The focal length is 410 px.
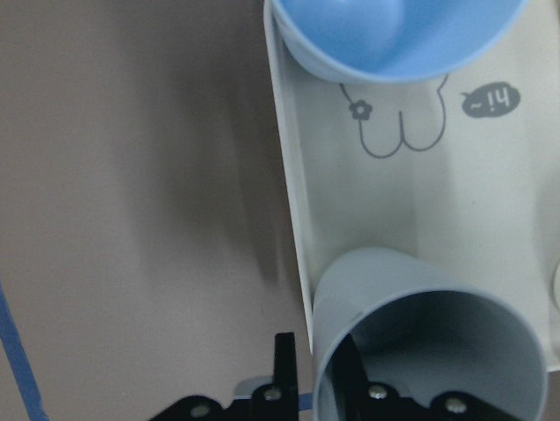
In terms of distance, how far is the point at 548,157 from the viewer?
0.203 meters

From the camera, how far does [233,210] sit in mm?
202

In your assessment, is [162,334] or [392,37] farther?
[162,334]

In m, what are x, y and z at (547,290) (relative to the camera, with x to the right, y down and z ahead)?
(0.141, 0.042, 0.215)

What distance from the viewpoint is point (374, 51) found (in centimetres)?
18.6

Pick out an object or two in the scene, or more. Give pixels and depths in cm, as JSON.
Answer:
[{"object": "cup", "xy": [420, 351], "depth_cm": 19.4}]

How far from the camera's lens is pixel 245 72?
19.0 cm

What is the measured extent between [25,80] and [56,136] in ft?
0.090

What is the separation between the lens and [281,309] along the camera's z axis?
21.3cm

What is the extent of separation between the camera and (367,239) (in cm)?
20.7

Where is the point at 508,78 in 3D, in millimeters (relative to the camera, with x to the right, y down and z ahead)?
(109, -63, 195)

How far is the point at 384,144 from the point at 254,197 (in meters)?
0.068

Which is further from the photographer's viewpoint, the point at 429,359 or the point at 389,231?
the point at 389,231

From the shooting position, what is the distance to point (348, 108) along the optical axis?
194 millimetres

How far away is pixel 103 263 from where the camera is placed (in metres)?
0.203

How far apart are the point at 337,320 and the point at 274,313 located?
0.257ft

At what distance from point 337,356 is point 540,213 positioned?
0.139 meters
